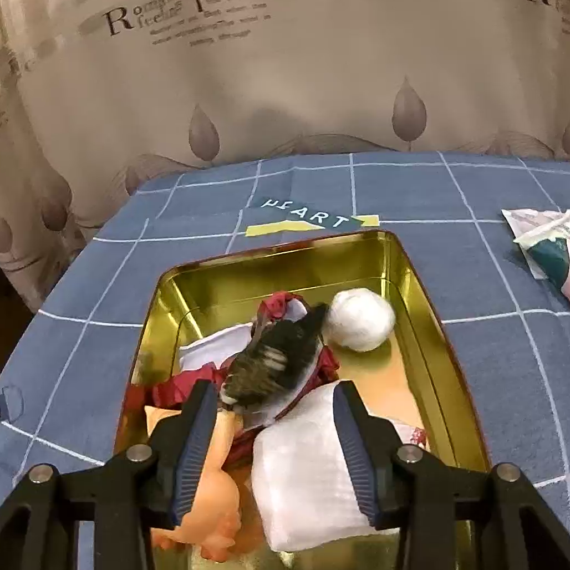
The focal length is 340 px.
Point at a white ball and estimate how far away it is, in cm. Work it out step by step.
Pixel: (361, 321)
Opposite edges: (351, 349), (370, 290)
Size in the image = sqrt((370 - 351)^2 + (349 - 290)^2) = 62 px
Actual size ≈ 3.9 cm
Distance from the camera = focal length * actual size / size in the image = 340 * 3.9 / 62 = 21.4 cm
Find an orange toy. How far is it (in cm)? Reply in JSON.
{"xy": [213, 507], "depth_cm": 13.2}
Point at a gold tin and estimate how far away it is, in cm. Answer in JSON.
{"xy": [418, 292], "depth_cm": 18.7}
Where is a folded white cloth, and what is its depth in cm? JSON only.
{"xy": [308, 485], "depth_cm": 13.3}
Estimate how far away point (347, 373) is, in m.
0.211
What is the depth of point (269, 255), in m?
0.244
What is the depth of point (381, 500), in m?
0.064
